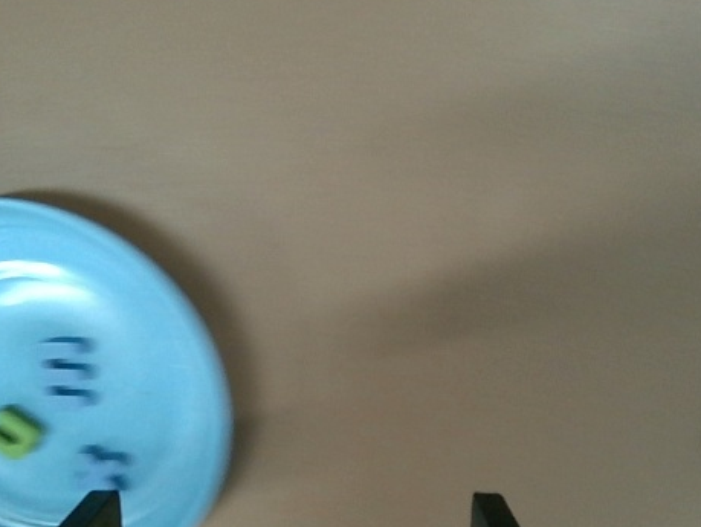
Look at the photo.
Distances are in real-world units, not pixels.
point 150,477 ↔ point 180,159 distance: 160 mm
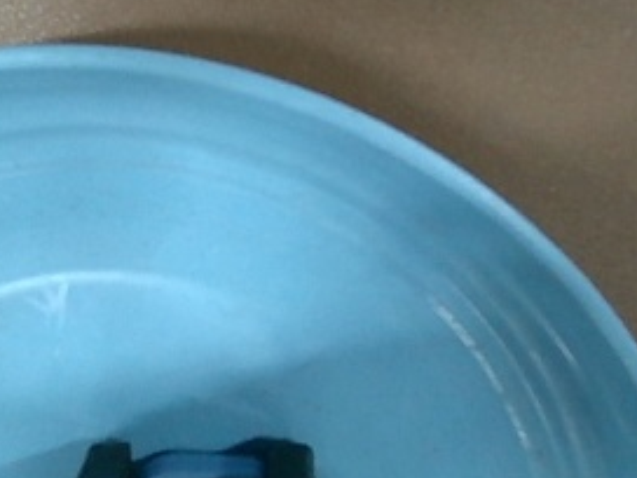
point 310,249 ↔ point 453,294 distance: 24 mm
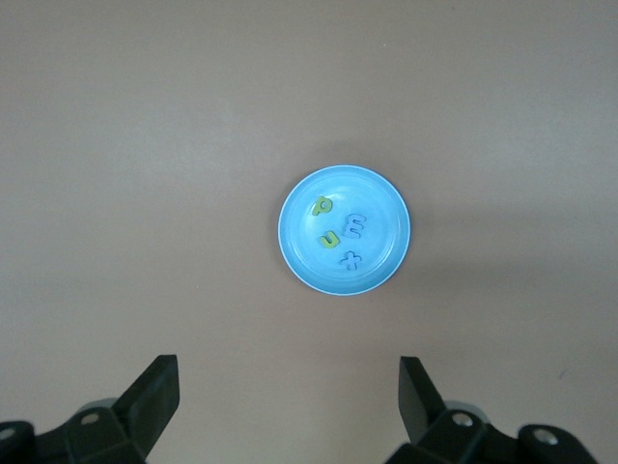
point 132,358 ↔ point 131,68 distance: 472 mm
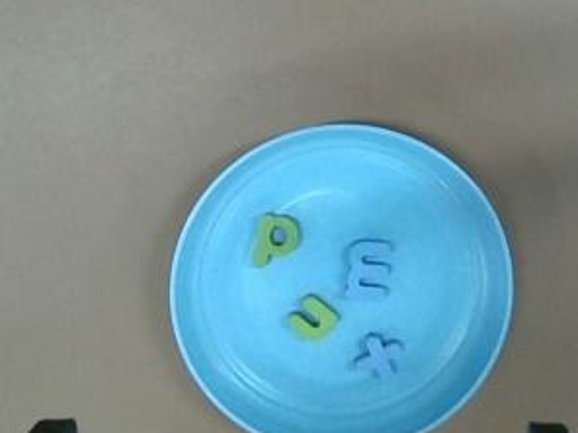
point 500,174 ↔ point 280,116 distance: 139 mm
